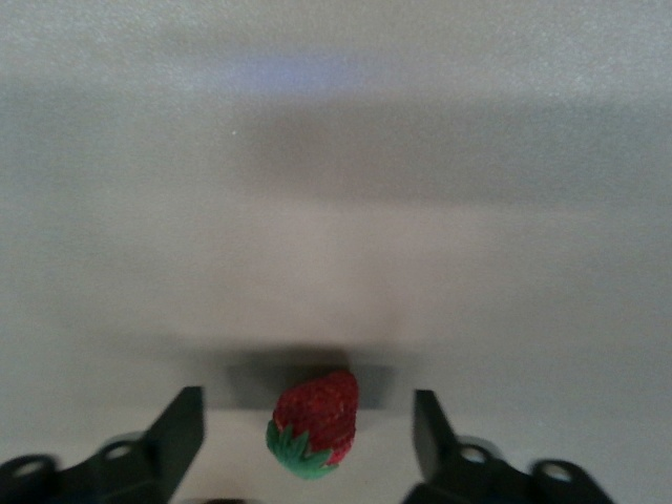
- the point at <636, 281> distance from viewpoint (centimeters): 14.4
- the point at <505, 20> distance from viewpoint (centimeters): 11.3
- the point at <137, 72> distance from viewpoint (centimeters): 11.8
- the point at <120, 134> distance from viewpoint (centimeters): 12.4
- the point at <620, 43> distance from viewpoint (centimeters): 11.6
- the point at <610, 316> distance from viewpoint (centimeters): 15.0
